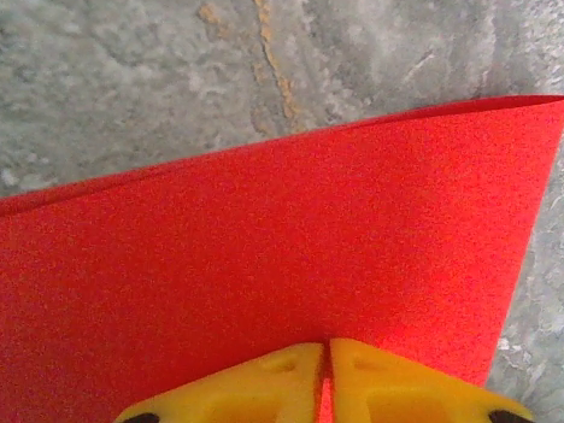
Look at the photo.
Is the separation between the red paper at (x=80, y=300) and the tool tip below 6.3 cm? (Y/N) Y
